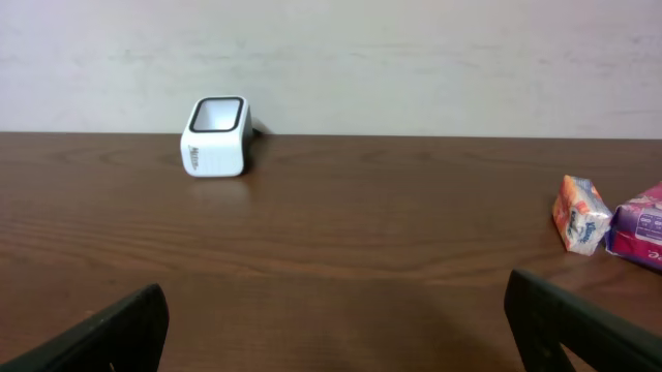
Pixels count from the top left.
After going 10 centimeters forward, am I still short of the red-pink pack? yes
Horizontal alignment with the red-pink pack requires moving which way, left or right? right
